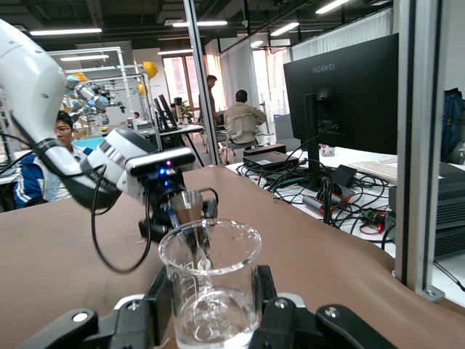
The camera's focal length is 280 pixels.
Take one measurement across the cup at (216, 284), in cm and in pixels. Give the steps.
True span ≈ 4.1 cm
Endpoints: (171, 284), (256, 284)
Apparent span = 256 − 171 = 85 px
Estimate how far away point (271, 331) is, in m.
0.091
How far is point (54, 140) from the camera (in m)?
0.505
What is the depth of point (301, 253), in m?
0.610
